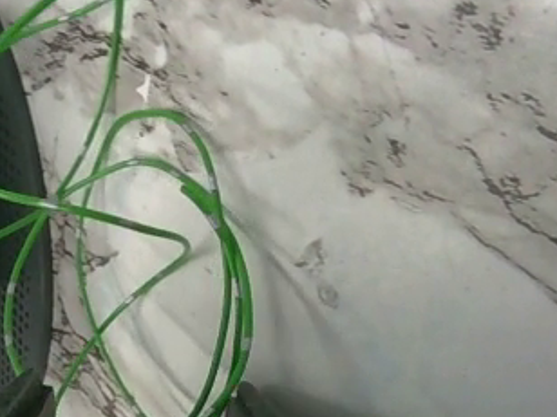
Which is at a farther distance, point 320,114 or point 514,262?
point 320,114

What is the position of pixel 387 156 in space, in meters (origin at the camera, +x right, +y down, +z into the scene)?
(0.017, -0.008, 0.117)

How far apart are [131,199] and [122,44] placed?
0.036m

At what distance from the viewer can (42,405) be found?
12.3 cm

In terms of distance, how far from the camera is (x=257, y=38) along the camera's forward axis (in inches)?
5.25

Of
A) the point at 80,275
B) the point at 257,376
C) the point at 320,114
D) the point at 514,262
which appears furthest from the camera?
the point at 80,275

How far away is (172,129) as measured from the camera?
15.6 centimetres

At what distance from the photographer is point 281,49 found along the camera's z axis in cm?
13.0

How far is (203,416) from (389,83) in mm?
86

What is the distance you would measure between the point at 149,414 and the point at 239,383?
0.157 ft

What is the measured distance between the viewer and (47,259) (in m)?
0.206

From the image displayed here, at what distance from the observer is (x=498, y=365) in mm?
107

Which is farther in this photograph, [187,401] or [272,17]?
[187,401]

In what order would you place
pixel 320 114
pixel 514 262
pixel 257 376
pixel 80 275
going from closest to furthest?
pixel 514 262 → pixel 320 114 → pixel 257 376 → pixel 80 275

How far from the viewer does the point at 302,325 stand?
135 mm

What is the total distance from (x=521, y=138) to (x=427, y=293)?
2.7 cm

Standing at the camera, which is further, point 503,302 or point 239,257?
point 239,257

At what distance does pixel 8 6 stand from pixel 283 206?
0.120m

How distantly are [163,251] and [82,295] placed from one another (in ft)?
0.146

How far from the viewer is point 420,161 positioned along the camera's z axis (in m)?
0.113

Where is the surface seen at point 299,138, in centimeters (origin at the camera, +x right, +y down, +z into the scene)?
(0.3, -1.2, 13.0)

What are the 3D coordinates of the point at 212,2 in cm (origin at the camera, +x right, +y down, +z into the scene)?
(-1.3, -3.9, 14.1)

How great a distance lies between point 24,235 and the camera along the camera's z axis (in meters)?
0.210
